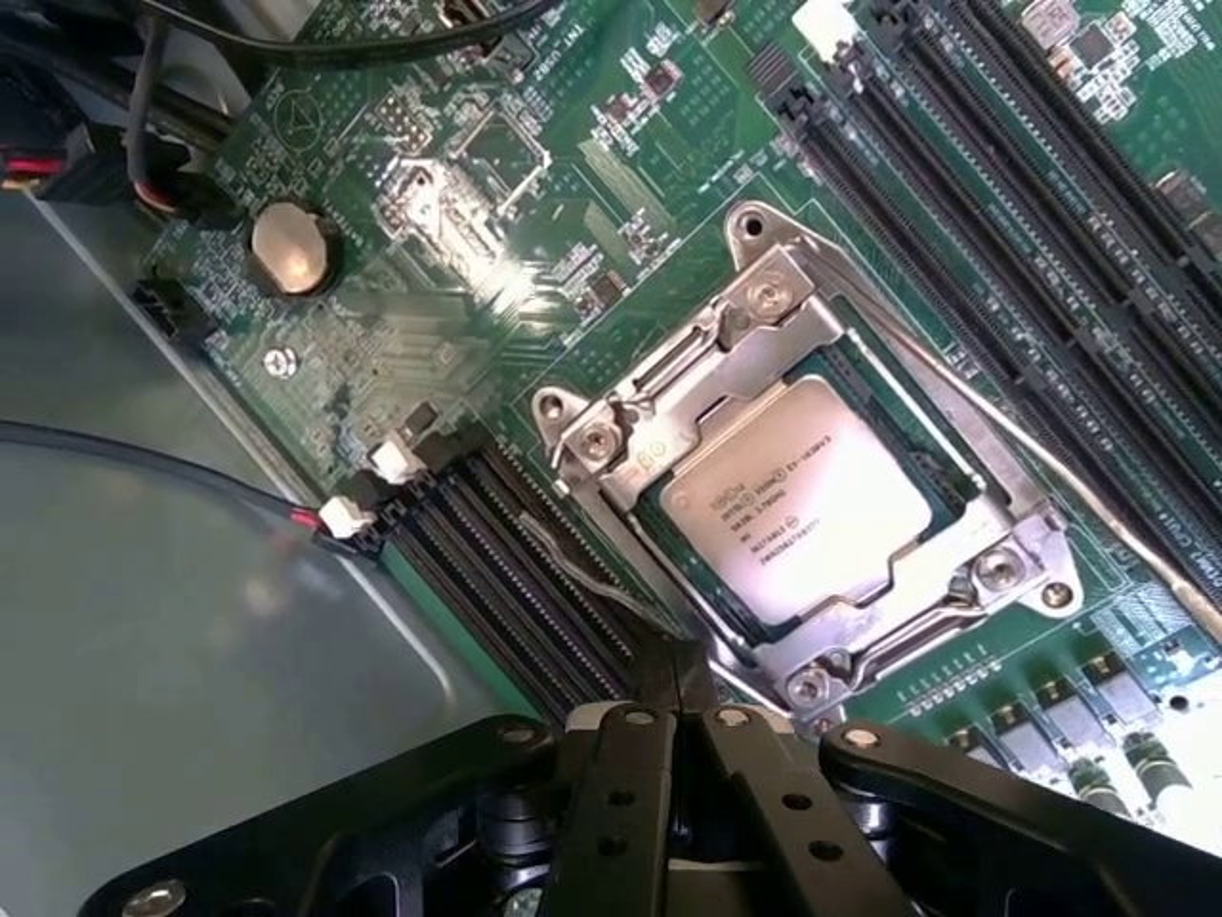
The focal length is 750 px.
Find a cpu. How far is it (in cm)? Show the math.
Pixel: (804, 520)
Opposite edges: (720, 578), (883, 445)
Apparent size = √((883 - 720)² + (578 - 445)²) = 210 px
Real size ≈ 4.3 cm
Distance = focal length · real size / apparent size = 750 · 4.3 / 210 = 15.4 cm
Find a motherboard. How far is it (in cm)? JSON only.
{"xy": [476, 211], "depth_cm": 16.2}
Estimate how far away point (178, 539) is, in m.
0.155
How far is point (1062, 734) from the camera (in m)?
0.155
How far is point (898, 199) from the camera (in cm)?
13.8
